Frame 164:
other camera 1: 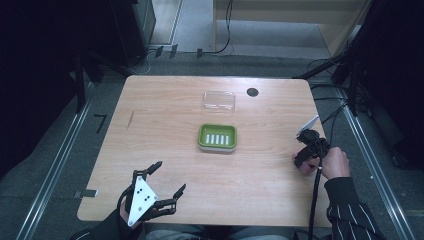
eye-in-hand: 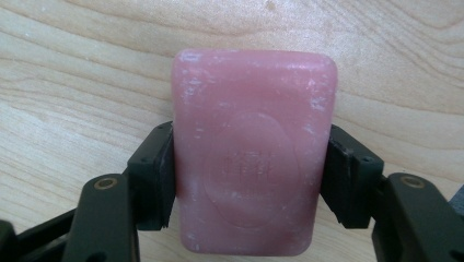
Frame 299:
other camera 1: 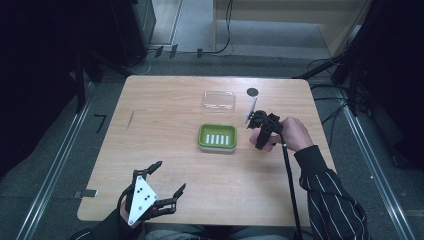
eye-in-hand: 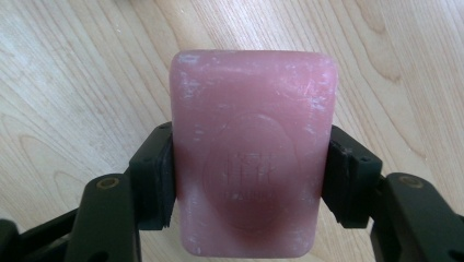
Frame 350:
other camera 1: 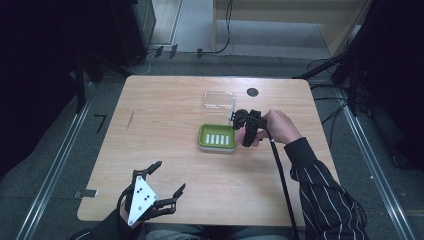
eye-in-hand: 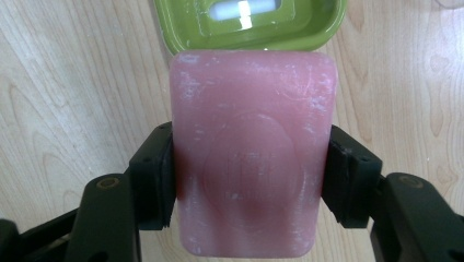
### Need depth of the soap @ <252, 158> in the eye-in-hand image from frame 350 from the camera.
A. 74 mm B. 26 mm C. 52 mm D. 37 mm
A

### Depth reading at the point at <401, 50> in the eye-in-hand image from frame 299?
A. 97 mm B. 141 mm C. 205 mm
B

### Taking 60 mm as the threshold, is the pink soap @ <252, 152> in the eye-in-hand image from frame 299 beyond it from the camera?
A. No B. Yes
B

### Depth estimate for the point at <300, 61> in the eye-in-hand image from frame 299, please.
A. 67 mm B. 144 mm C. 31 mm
A

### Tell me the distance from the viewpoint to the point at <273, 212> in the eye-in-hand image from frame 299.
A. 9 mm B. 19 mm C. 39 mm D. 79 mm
D

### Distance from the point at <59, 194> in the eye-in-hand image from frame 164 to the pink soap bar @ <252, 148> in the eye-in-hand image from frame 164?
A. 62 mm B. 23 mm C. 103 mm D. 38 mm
C

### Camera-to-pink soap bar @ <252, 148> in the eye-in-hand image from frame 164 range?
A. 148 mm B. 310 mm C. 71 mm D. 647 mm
C

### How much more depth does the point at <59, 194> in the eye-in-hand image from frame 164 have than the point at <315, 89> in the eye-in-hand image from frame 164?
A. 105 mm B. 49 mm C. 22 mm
B

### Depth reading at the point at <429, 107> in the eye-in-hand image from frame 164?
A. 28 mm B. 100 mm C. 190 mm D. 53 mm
B

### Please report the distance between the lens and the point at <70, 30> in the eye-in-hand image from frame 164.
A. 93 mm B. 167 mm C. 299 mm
A

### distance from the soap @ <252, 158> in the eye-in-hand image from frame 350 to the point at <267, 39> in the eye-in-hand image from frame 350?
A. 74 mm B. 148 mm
A

